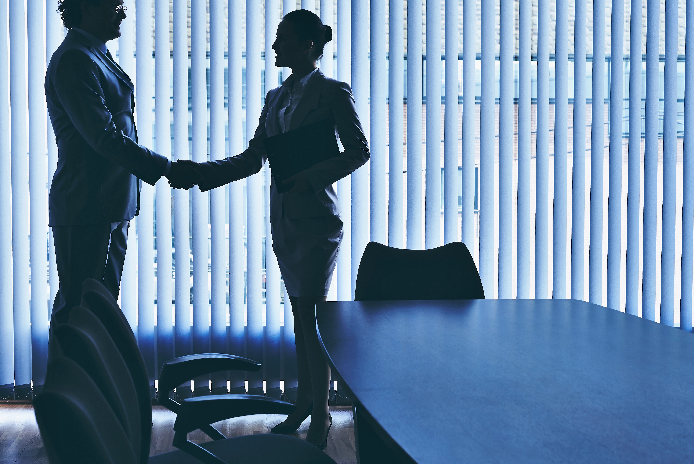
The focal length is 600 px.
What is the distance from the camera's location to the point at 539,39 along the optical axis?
3.24m

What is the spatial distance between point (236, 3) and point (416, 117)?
1110 mm

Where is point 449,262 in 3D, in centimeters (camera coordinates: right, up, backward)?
(41, -12, -240)

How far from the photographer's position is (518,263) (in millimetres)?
3272

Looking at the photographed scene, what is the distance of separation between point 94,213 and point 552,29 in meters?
2.52

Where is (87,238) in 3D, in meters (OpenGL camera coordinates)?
(-0.97, -0.03, -2.28)

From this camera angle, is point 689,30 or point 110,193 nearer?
point 110,193

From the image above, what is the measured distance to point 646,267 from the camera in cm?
328

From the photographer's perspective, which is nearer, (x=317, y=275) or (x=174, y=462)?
(x=174, y=462)

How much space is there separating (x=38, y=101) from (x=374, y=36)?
1767mm

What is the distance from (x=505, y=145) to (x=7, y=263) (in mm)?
2714

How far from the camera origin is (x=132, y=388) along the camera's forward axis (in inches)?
46.6

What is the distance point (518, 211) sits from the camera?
3.27 metres

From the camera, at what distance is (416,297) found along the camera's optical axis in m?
2.36

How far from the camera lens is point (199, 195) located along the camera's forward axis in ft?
10.5

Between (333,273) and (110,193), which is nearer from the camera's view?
(110,193)

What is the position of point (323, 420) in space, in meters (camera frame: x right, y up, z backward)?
(-0.10, -0.82, -2.58)

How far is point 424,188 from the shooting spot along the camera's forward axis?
3.25 metres

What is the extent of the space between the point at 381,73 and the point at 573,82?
1064 mm

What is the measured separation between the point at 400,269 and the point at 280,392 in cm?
127

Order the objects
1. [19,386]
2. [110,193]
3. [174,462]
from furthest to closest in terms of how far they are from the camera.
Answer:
[19,386], [110,193], [174,462]

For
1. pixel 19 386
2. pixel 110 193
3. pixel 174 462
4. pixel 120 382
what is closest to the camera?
pixel 120 382

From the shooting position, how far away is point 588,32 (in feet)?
10.7
